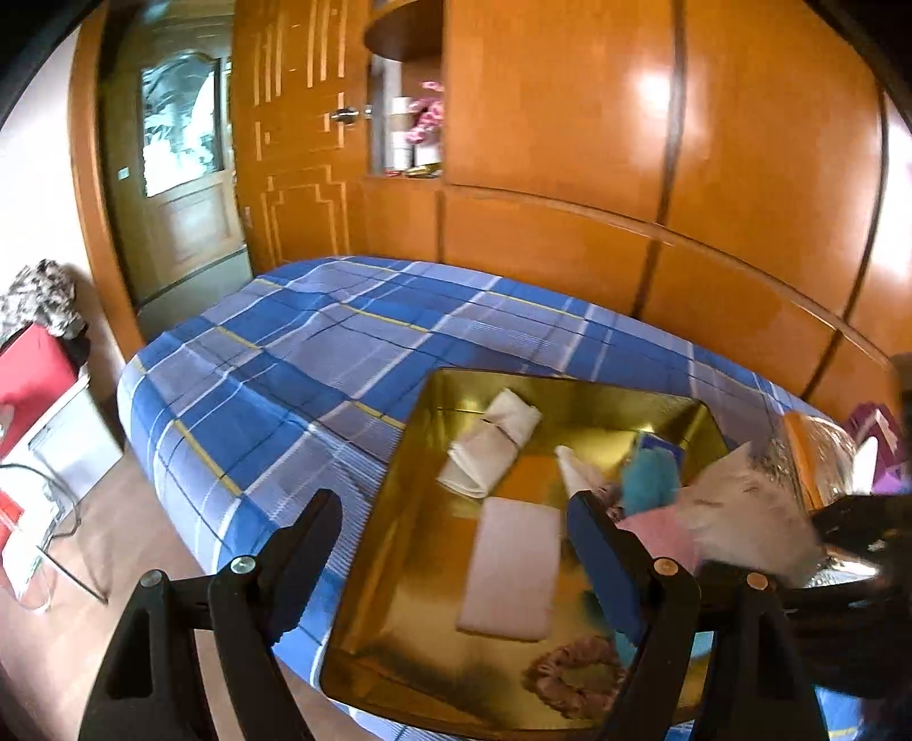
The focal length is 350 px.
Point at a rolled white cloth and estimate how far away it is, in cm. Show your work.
Location: (493, 448)
Opposite edges: (465, 428), (512, 463)
Apparent size = sqrt((512 - 465)^2 + (463 - 428)^2) = 59 px
Physical size: about 4.8 cm
Distance from the camera = focal length * physical size / apparent size = 350 * 4.8 / 59 = 28.5 cm
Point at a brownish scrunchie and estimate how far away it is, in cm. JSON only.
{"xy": [576, 676], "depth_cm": 15.8}
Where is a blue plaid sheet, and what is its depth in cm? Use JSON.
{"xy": [296, 365], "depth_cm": 39.5}
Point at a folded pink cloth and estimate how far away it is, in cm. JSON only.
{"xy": [513, 568], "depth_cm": 20.1}
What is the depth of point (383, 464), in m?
0.291
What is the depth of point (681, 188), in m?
0.364
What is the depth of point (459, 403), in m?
0.335
